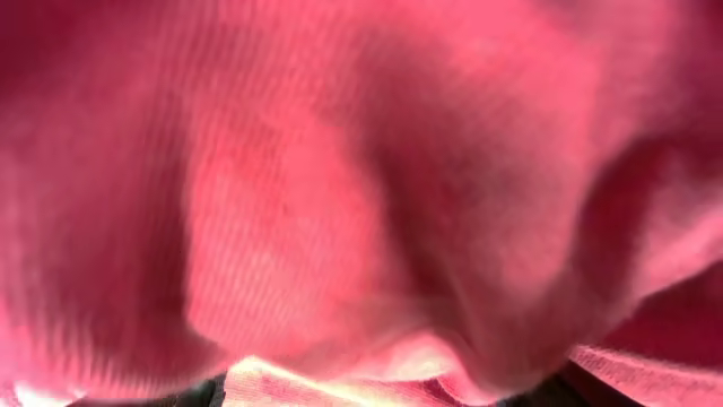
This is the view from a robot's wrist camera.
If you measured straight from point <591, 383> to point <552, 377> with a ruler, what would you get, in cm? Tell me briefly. About 0.6 cm, straight-line.
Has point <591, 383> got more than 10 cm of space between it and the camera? No
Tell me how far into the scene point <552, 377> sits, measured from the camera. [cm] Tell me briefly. Close to 6.5 cm.
